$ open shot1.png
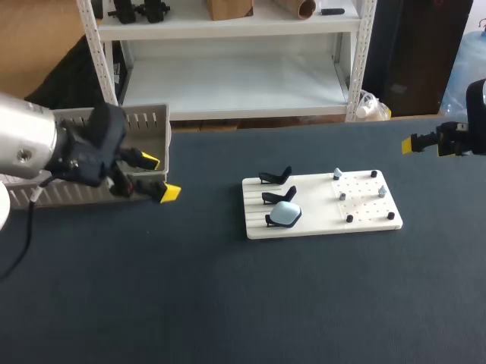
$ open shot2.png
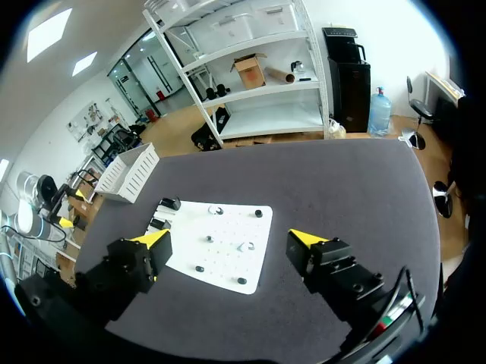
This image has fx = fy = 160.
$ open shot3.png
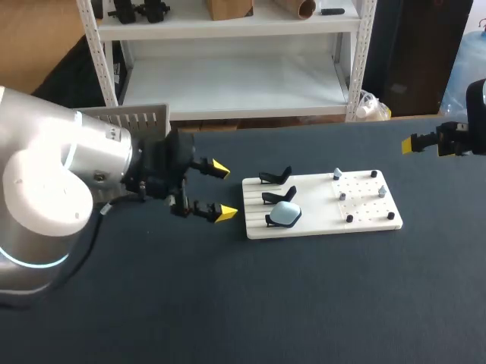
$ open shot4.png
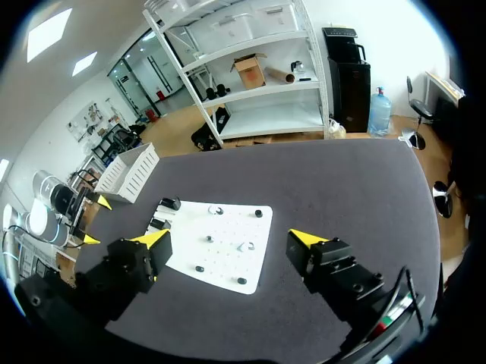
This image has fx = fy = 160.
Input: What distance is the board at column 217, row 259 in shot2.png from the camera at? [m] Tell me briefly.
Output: Roughly 0.25 metres.
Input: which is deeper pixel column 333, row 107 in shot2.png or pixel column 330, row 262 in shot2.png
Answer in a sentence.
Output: Pixel column 333, row 107 in shot2.png lies farther out.
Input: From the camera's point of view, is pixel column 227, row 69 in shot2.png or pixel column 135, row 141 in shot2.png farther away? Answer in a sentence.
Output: Pixel column 135, row 141 in shot2.png is the more distant one.
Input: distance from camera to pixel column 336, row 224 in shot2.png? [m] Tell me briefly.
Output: 0.22 metres, roughly.
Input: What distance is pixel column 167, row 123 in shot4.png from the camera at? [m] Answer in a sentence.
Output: It's roughly 3.41 metres from the lens.
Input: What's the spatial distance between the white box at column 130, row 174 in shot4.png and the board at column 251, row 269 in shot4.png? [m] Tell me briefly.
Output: Roughly 0.47 metres in a straight line.
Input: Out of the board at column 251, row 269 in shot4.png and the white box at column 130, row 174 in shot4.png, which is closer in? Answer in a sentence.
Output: The board is closer.
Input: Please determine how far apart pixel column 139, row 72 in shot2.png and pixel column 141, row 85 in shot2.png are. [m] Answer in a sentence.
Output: My estimate is 0.42 metres.
